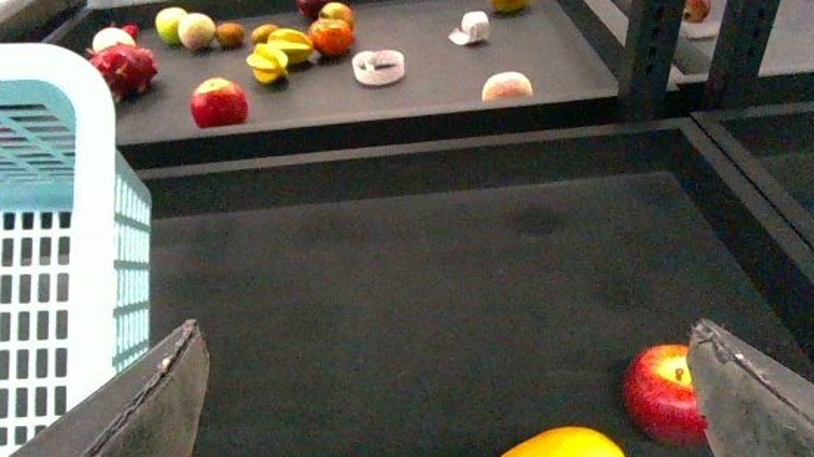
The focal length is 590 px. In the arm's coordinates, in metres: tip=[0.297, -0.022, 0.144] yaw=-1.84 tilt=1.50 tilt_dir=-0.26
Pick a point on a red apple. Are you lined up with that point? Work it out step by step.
Red apple: pixel (667, 394)
Spot straight below the gripper: below the image
Offset right in the image ≈ 0.175 m
Offset up in the image ≈ 0.230 m
Image right, in the arm's axes = (cos(yaw), sin(yaw)) = (cos(-1.84), sin(-1.84)) = (-0.266, -0.964)
Image up, in the arm's axes = (-sin(yaw), cos(yaw)) = (0.964, -0.266)
Move = offset right * image right + offset up * image up = 0.175 * (-0.266, -0.964) + 0.230 * (0.964, -0.266) = (0.175, -0.230) m
Goal = tip + move = (0.297, -0.022) + (0.175, -0.230) = (0.472, -0.252) m
Length of the move = sqrt(0.175^2 + (-0.230)^2) = 0.289 m
Lined up (within 0.02 m)? 0.289 >= 0.02, so no
